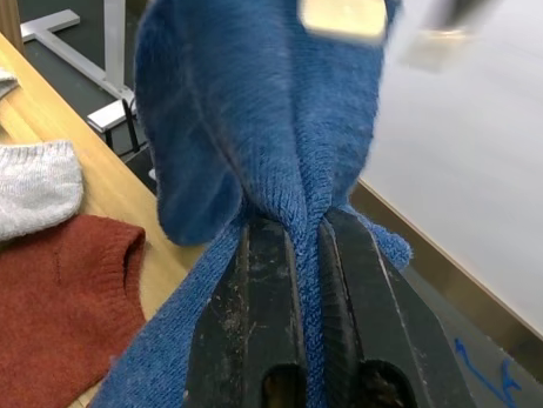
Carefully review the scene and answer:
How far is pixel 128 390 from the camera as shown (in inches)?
3.78

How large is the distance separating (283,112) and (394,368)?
6.1 centimetres

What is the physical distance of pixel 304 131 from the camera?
0.345ft

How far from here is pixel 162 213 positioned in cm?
25.2

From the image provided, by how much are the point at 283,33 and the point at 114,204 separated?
0.725 ft

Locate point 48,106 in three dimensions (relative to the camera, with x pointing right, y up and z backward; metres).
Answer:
(-0.165, 0.072, -0.330)

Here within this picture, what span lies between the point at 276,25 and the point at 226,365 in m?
0.081

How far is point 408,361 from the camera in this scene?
0.062 meters

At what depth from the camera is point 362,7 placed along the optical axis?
0.124 m

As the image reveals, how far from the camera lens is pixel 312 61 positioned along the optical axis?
112 millimetres

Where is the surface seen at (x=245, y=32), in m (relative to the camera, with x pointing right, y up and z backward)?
(-0.006, 0.041, -0.107)

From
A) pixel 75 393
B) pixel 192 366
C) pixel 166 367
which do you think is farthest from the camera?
pixel 75 393

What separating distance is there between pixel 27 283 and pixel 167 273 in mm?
77

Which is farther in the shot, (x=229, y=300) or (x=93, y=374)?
(x=93, y=374)

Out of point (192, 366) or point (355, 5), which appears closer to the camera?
point (192, 366)

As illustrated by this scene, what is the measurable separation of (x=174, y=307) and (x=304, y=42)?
7.1 cm

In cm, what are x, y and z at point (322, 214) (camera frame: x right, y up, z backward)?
(1.1, -0.2, -9.7)

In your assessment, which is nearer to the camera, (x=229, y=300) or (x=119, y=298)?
(x=229, y=300)

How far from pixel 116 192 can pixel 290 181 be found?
0.773 feet

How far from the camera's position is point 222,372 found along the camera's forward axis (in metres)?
0.062

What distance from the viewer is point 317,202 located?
98mm

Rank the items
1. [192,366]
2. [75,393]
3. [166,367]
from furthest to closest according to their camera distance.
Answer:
[75,393], [166,367], [192,366]

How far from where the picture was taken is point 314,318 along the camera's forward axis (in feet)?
0.269
